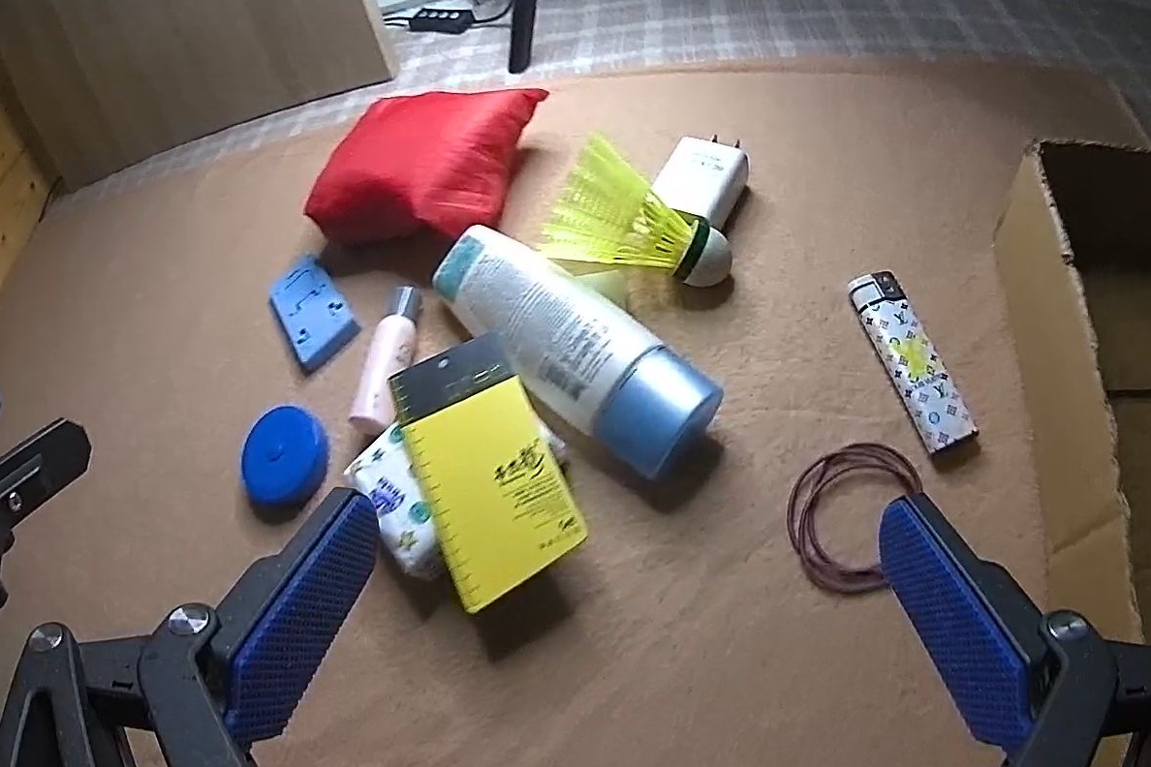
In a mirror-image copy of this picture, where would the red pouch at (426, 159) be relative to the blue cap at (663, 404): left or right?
Right
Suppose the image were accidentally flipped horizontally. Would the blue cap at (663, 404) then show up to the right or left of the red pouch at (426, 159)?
Left
